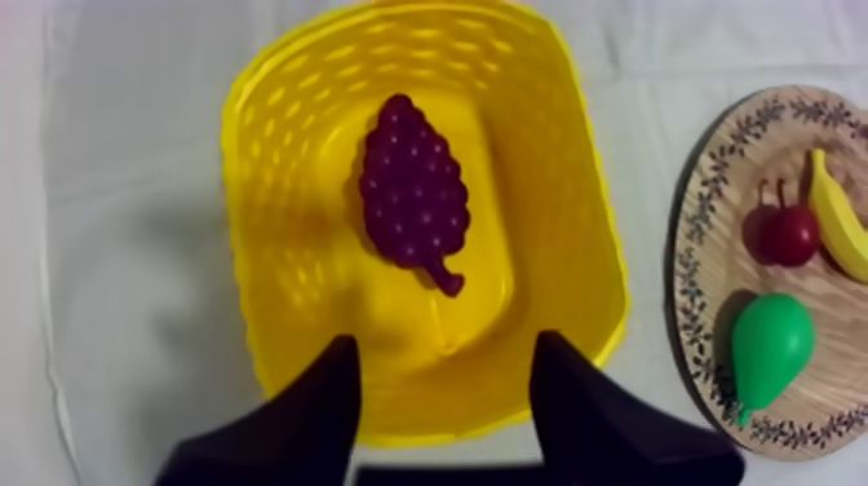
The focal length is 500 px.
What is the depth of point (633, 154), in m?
0.350
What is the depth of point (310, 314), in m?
0.311
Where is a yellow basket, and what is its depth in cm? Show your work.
Pixel: (584, 259)
Endpoints: (234, 262), (603, 178)
Apparent size = sqrt((603 - 234)^2 + (262 - 178)^2) = 378 px
True size ≈ 19.1 cm
Distance from the camera = focal length * true size / apparent size = 500 * 19.1 / 378 = 25.3 cm
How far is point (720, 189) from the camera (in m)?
0.336
